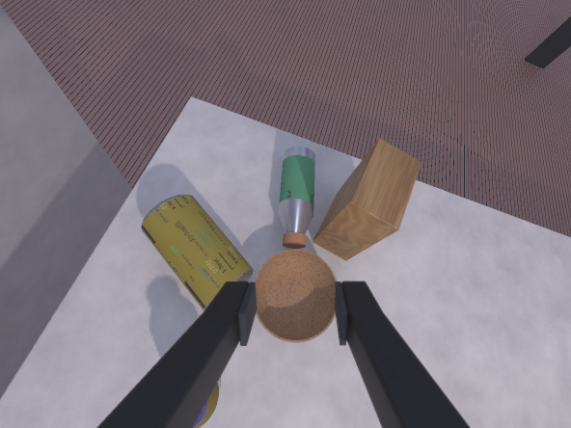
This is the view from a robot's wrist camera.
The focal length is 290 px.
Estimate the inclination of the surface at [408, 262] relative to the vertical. approximately 90 deg
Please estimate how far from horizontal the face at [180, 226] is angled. approximately 1 deg
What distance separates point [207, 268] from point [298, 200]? approximately 13.6 cm
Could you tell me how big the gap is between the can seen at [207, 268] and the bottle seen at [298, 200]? approximately 4.9 cm
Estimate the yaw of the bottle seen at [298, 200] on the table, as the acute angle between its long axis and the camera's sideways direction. approximately 86 deg
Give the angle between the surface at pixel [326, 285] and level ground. approximately 63 deg
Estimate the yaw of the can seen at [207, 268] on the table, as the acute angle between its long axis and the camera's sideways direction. approximately 49 deg
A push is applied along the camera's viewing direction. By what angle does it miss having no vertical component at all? approximately 67 deg
